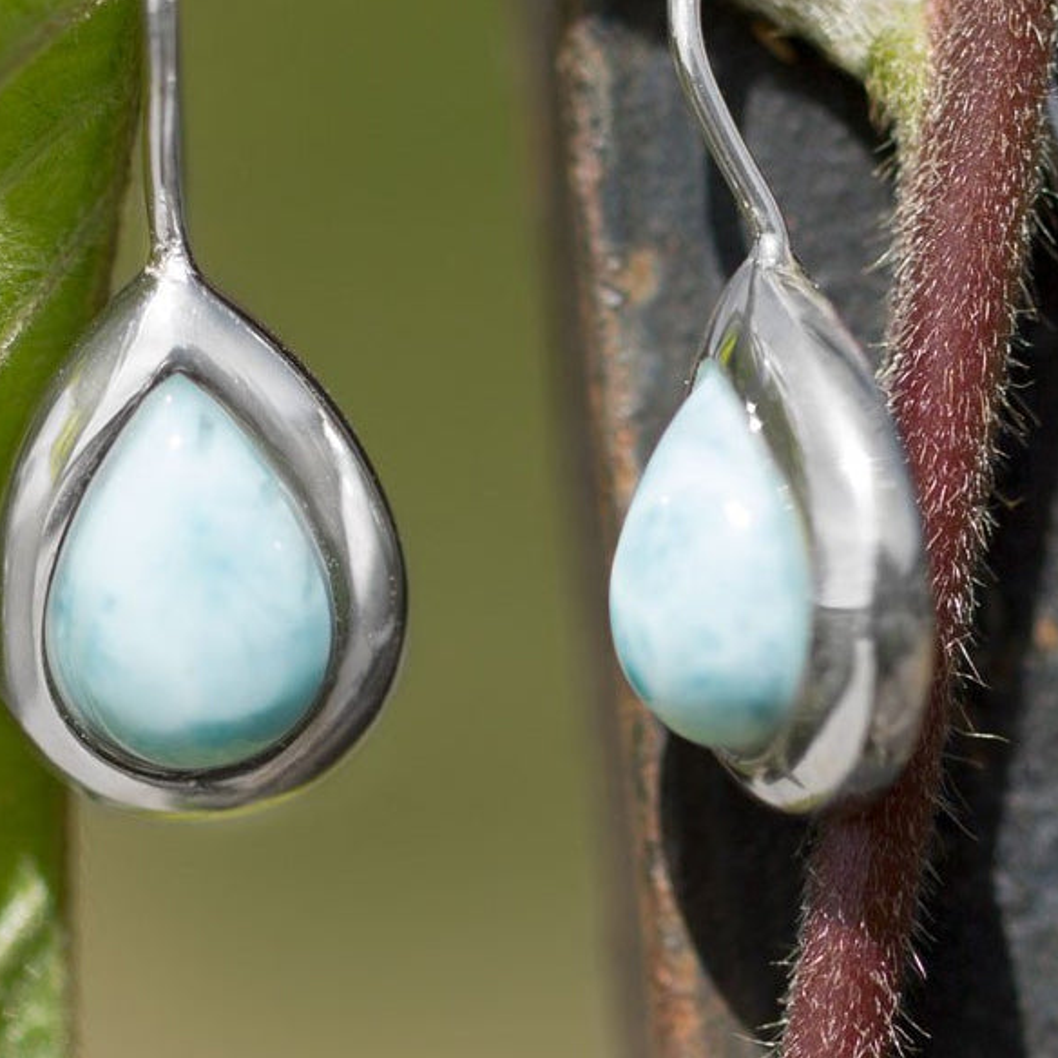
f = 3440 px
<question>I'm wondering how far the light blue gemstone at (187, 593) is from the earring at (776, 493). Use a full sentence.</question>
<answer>In the real scene, the earring at (776, 493) and the light blue gemstone at (187, 593) are separated by 1.6cm, point to point.</answer>
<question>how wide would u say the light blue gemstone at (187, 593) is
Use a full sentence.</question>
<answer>Edge to edge, the light blue gemstone at (187, 593) spans 0.7cm.</answer>
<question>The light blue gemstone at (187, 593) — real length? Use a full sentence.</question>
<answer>Tip to tip, the light blue gemstone at (187, 593) measures about 1.1cm.</answer>
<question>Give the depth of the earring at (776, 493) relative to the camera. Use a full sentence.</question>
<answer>The camera sees the earring at (776, 493) at a depth of 9.0cm.</answer>
